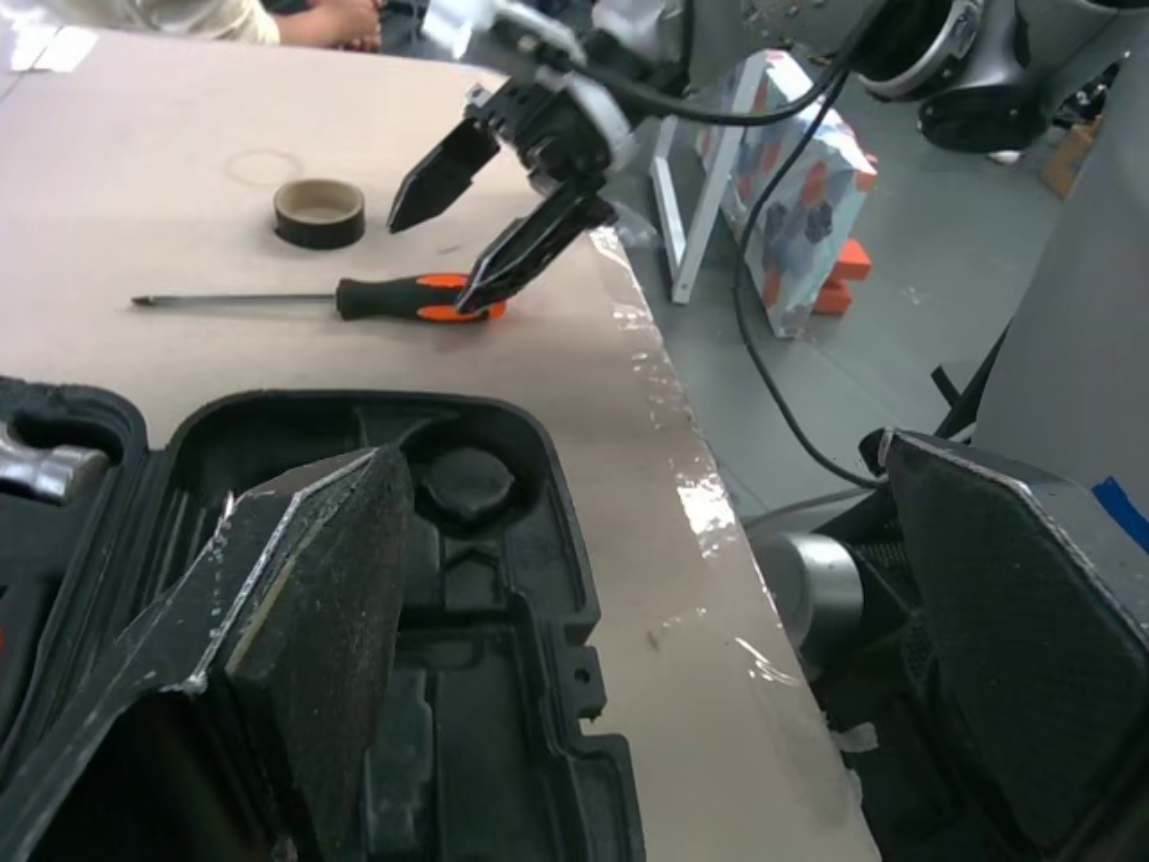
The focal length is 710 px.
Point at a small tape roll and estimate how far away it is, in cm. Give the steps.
Location: (320, 214)
Edges: (275, 214), (363, 214)
Size in the image = 363 - 275 = 88 px
Real size ≈ 4.4 cm
Depth = focal length · real size / size in the image = 710 · 4.4 / 88 = 35.5 cm
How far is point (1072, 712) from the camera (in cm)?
6.3
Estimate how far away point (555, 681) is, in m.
0.212
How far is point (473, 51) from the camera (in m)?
0.266
